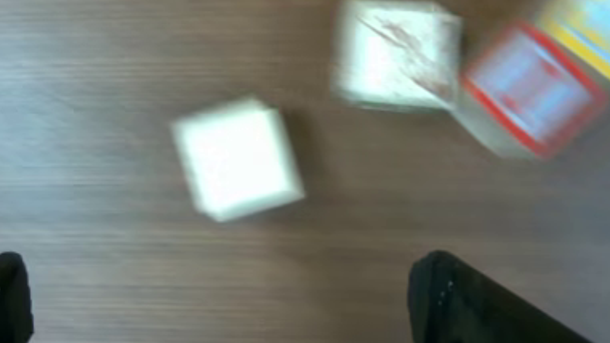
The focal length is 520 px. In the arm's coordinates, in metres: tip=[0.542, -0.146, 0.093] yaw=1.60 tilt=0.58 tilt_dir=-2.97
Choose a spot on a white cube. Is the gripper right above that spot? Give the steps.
White cube: at (232, 140)
Where the gripper would land: (250, 217)
Gap right in the image ≈ -0.004 m
Gap up in the image ≈ 0.027 m
Image right, in the arm's axes = (cos(yaw), sin(yaw)) = (cos(1.60), sin(1.60)) = (-0.029, 1.000)
Image up, in the arm's axes = (-sin(yaw), cos(yaw)) = (-1.000, -0.029)
Move = gap right * image right + gap up * image up = -0.004 * (-0.029, 1.000) + 0.027 * (-1.000, -0.029) = (-0.027, -0.005) m
Target = tip + move = (0.542, -0.146) + (-0.027, -0.005) = (0.515, -0.151) m
Length of the move = sqrt((-0.027)^2 + (-0.005)^2) = 0.027 m
Lined up (within 0.02 m)? 0.027 >= 0.02, so no
